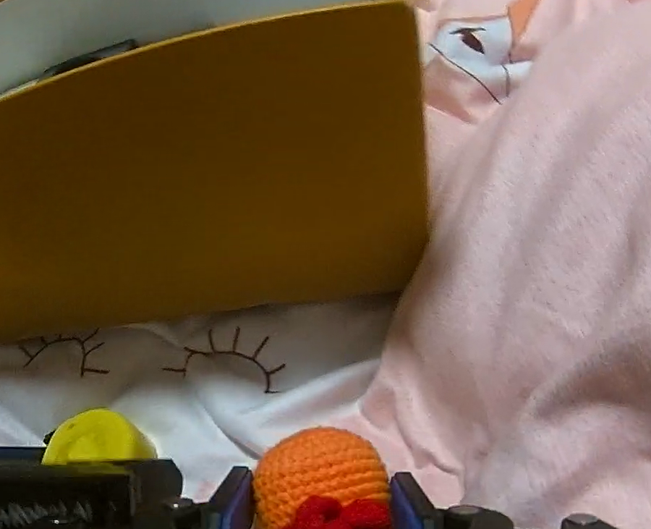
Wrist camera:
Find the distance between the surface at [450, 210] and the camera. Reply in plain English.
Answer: Estimated at 0.194 m.
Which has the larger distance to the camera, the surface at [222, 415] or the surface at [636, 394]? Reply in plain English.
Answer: It would be the surface at [222, 415].
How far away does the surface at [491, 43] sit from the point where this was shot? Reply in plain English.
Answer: 0.271 m.
